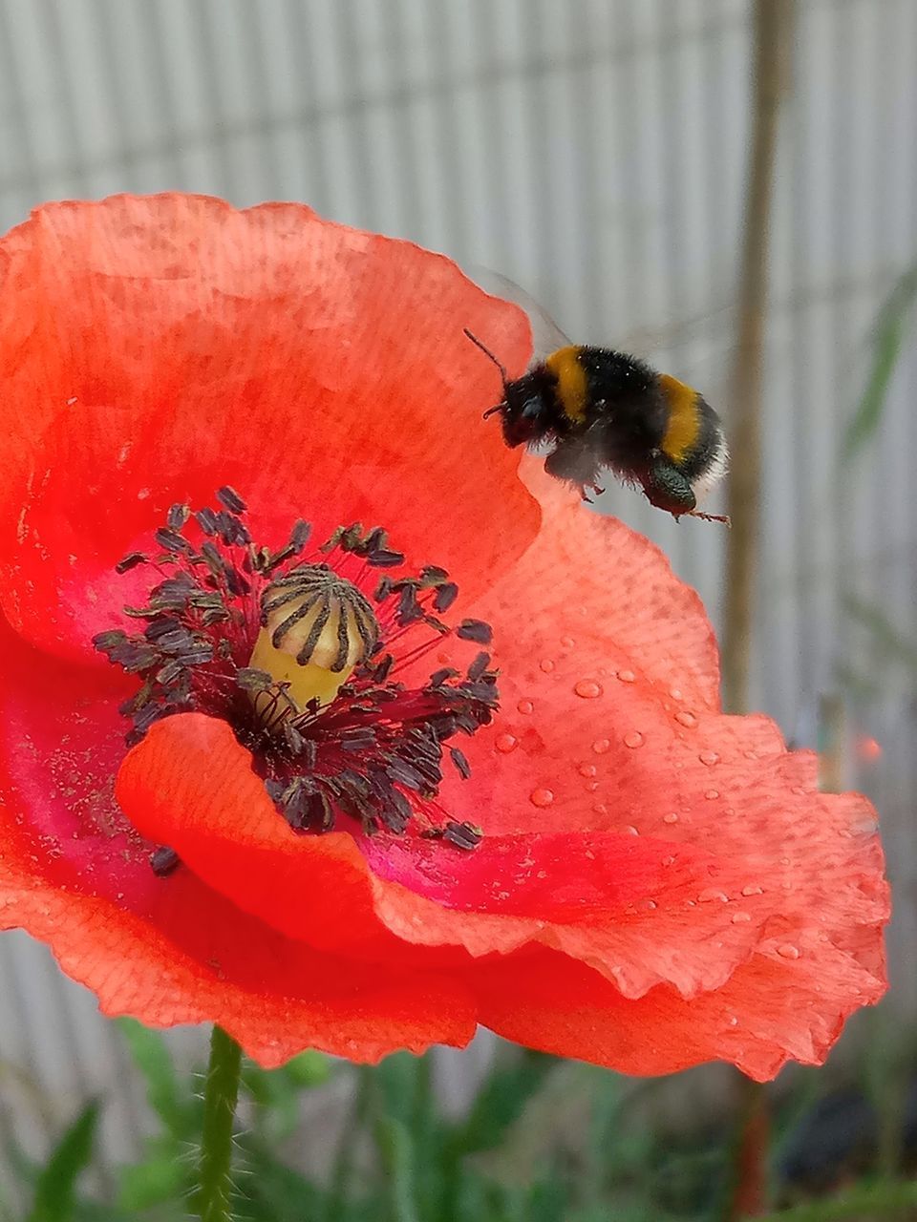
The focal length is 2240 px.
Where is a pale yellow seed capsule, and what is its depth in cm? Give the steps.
Location: (310, 637)
Edges: (273, 718), (336, 575)
Apparent size = sqrt((336 - 273)^2 + (718 - 575)^2) = 156 px
True size: about 1.1 cm
Distance = focal length * true size / apparent size = 2240 * 1.1 / 156 = 15.8 cm
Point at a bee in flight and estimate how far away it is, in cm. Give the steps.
Location: (614, 424)
Edges: (465, 331), (724, 471)
Apparent size = sqrt((724 - 465)^2 + (471 - 331)^2) = 294 px
True size: about 2.3 cm
Distance = focal length * true size / apparent size = 2240 * 2.3 / 294 = 17.5 cm
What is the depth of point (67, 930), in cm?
12.7
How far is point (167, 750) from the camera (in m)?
0.128
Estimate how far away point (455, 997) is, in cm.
13.6
